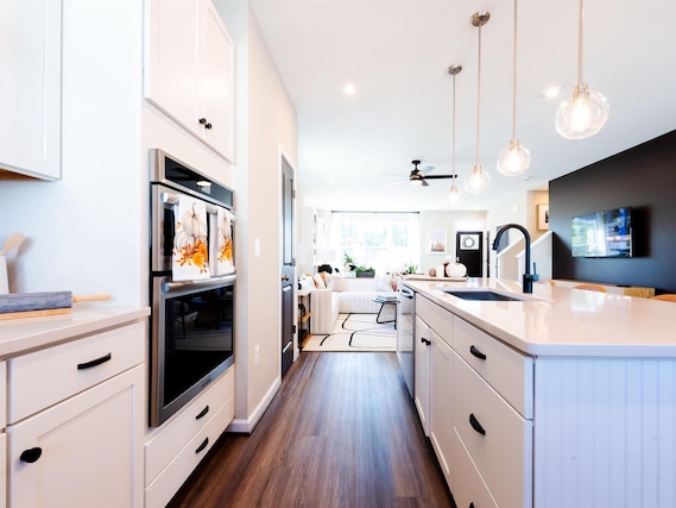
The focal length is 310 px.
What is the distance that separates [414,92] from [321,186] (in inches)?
153

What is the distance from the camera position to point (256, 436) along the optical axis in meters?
1.85

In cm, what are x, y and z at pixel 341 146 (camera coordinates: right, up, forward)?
(5, 149, 427)

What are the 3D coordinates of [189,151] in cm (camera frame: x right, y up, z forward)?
(-69, 48, 144)

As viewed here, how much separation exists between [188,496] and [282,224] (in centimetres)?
190

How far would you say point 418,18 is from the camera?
1.93 m

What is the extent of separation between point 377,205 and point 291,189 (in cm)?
603

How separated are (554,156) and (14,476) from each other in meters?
5.85

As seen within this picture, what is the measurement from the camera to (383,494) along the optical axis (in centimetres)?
139

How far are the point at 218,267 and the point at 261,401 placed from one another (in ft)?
3.58

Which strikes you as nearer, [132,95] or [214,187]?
[132,95]

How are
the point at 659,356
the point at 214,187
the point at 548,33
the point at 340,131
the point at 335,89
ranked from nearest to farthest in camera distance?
1. the point at 659,356
2. the point at 214,187
3. the point at 548,33
4. the point at 335,89
5. the point at 340,131

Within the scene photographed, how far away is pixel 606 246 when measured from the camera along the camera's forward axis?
4.45m

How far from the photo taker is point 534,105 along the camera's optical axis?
3.01 m

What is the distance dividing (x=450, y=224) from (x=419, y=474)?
28.9 ft

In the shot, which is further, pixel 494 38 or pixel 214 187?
pixel 494 38

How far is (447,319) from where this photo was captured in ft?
4.46

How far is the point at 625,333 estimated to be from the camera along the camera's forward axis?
742 millimetres

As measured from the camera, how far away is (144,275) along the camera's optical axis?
114cm

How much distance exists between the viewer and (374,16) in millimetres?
1912

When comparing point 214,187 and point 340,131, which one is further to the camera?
point 340,131

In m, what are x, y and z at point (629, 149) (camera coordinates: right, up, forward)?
(4.03, 1.45, 4.16)

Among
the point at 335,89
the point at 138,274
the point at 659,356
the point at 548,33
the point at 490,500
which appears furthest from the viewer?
the point at 335,89
